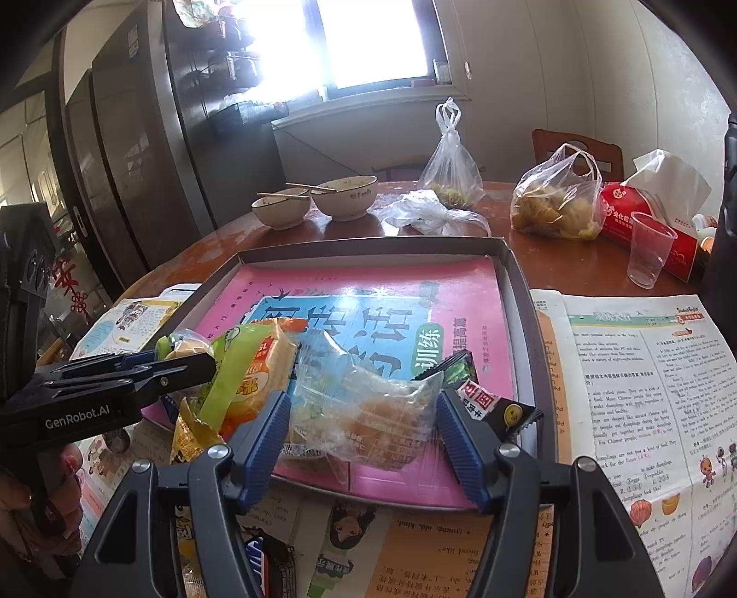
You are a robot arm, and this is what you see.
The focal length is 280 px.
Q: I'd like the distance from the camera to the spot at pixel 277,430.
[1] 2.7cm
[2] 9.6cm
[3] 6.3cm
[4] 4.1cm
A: 2
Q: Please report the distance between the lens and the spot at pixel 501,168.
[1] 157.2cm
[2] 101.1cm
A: 2
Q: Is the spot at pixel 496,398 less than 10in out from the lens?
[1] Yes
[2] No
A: 1
